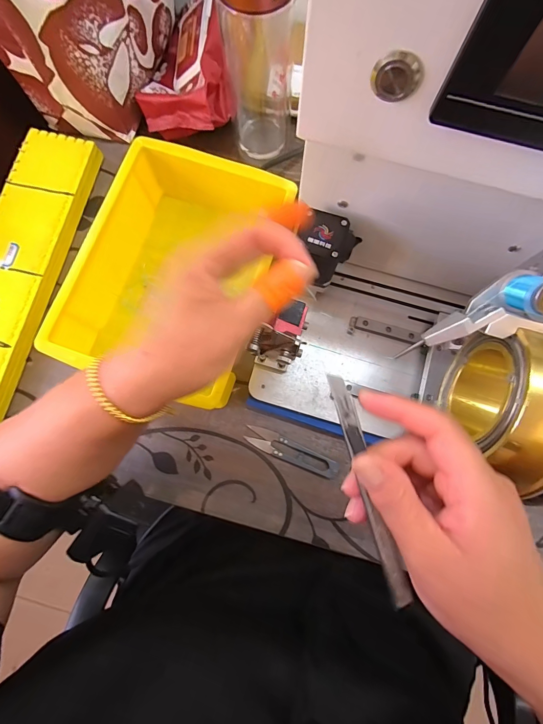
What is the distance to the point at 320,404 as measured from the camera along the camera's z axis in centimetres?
34.3

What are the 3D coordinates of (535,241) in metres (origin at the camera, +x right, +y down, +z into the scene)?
(0.215, -0.098, 0.271)

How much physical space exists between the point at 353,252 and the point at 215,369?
0.228 m

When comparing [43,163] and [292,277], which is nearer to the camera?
[292,277]

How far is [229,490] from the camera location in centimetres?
34.9

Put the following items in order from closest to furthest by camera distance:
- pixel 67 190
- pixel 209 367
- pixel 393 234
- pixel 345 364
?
pixel 209 367, pixel 393 234, pixel 345 364, pixel 67 190

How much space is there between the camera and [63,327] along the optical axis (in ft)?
1.050

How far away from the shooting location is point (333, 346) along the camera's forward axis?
0.355 meters

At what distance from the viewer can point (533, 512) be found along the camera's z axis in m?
0.348

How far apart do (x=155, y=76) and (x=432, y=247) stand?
415 millimetres

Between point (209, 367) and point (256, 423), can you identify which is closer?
point (209, 367)

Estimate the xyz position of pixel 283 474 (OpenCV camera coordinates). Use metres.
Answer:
(0.013, 0.118, 0.350)

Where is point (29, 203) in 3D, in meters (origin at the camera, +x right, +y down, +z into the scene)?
(-0.277, -0.181, 0.382)

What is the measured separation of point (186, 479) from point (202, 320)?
23.8 centimetres

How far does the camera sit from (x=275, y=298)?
18.6 centimetres

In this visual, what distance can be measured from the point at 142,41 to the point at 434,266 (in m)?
0.407

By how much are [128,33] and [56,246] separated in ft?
0.781

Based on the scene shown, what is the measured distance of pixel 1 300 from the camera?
1.194 feet

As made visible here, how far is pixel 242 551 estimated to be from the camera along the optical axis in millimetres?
330

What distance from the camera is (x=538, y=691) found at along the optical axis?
155mm

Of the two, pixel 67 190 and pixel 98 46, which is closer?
pixel 98 46

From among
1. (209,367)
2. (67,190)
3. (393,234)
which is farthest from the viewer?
(67,190)

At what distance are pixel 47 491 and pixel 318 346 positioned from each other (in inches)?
10.20
